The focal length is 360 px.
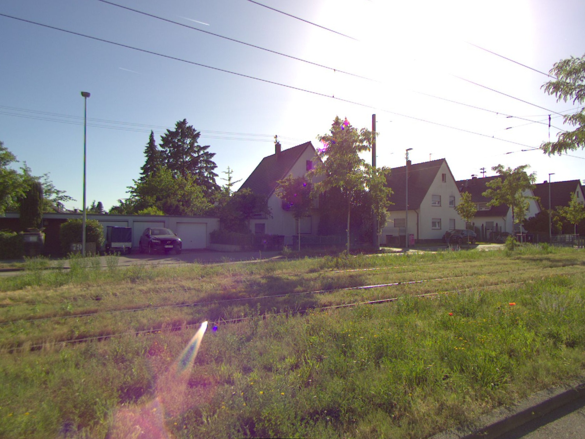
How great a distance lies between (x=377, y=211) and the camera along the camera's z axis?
102ft

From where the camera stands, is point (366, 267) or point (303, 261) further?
point (303, 261)

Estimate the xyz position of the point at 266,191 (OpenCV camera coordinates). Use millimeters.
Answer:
(-2276, -2330, 31485)

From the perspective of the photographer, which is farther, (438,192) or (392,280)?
(438,192)

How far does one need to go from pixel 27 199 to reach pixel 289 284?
2073cm

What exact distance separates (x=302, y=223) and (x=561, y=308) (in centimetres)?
2786

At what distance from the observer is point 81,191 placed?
63.2ft

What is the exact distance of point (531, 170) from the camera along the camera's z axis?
2434 cm

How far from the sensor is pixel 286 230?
3250 centimetres

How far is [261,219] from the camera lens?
31644 mm

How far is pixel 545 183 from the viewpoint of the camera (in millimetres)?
67824

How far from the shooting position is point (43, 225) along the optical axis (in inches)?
933

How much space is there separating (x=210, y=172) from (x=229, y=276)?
66.4m

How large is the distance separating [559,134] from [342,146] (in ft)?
25.0

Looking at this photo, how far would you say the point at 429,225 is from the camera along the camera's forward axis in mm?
43396

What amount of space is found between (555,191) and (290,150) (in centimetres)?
5536

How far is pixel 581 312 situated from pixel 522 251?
16.8 metres

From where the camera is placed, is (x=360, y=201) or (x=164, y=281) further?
(x=360, y=201)

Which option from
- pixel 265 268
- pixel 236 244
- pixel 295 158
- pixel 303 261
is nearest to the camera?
pixel 265 268

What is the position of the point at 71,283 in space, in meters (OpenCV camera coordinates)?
(-5.00, 1.39, 7.90)

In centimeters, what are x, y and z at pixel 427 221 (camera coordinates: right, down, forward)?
(1582, 24, 4320)

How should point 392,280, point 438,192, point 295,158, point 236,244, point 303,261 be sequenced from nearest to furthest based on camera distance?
1. point 392,280
2. point 303,261
3. point 236,244
4. point 295,158
5. point 438,192

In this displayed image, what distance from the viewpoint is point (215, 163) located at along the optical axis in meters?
74.9
